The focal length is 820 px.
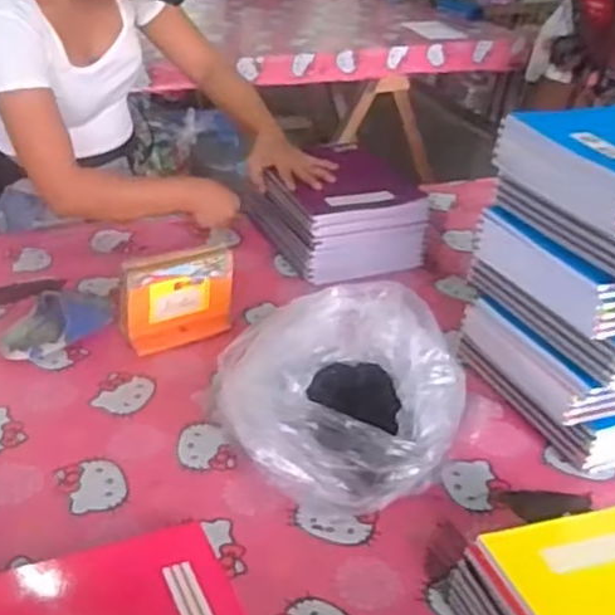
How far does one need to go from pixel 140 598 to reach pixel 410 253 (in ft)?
2.613

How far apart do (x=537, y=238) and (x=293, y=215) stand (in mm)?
432

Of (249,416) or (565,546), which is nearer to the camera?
(565,546)

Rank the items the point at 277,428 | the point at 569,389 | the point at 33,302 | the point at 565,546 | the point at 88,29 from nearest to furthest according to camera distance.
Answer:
the point at 565,546 → the point at 277,428 → the point at 569,389 → the point at 33,302 → the point at 88,29

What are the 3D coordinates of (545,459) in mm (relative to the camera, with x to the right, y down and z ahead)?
(286, 185, 1033)

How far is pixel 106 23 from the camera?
1.393m

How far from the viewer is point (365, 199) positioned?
1.312 meters

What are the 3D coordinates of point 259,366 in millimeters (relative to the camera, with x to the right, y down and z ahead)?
(-54, 66, 909)

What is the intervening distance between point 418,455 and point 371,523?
0.100 meters

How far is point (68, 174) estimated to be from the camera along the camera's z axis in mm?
1321

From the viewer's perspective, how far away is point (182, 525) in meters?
0.837

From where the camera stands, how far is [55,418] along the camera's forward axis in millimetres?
983

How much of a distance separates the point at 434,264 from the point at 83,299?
0.578m

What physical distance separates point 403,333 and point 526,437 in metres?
0.210

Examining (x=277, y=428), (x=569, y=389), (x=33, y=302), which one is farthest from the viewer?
(x=33, y=302)

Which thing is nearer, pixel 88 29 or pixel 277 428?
pixel 277 428

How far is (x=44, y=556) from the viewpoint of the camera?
2.619 ft

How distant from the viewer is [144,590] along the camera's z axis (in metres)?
0.749

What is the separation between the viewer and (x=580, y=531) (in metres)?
0.806

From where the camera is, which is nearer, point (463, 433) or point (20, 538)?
point (20, 538)

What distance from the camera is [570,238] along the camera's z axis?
0.932 m

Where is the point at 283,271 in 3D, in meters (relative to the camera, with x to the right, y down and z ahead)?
(-0.042, -0.062, 1.382)

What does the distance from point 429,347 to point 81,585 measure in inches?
18.83
